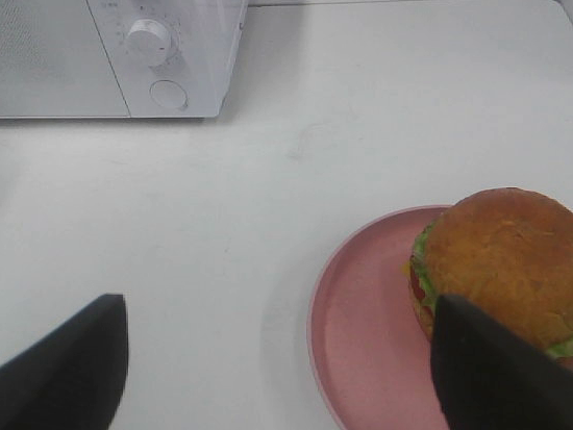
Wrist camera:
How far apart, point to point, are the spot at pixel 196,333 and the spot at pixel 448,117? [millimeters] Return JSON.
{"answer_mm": 326}

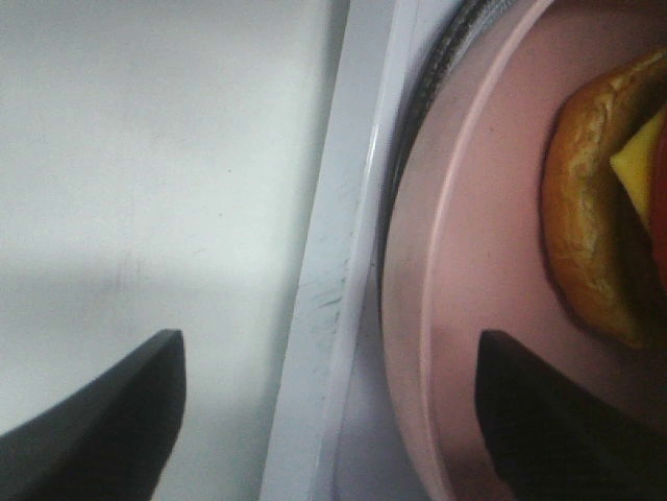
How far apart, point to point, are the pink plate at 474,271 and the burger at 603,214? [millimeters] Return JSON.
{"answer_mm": 43}

